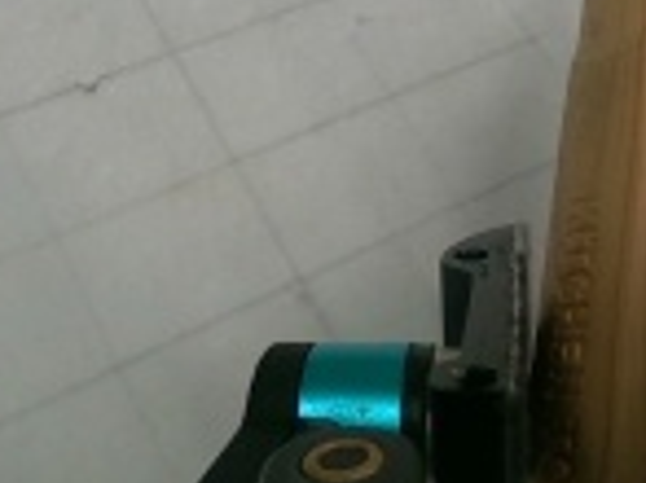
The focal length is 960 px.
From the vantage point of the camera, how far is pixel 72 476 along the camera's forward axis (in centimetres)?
11.4

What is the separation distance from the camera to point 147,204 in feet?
0.42

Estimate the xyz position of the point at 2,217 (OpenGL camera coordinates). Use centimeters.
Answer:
(-3.8, 0.3, -12.8)

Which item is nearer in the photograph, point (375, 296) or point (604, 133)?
point (604, 133)

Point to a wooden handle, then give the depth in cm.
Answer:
(635, 164), 8.5 cm

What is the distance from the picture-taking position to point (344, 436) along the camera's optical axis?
6.9cm

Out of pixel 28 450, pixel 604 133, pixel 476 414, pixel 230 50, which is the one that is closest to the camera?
pixel 476 414

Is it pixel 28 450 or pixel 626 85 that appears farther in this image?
pixel 28 450

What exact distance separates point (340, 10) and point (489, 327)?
78mm

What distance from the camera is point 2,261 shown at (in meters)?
0.13

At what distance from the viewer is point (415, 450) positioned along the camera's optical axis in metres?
0.07

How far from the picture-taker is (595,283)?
8.2cm

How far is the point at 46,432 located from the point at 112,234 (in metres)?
0.03

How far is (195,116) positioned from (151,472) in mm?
47

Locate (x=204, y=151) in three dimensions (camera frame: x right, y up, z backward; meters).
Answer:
(-0.015, 0.012, -0.131)

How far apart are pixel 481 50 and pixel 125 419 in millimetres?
69

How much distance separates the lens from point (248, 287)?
123 mm

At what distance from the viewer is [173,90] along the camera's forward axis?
13.6 centimetres
